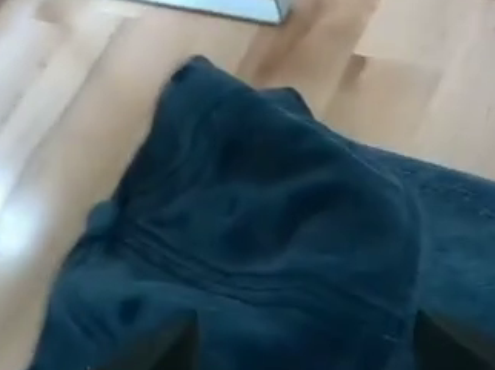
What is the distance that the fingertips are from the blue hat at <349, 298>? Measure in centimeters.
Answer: 3
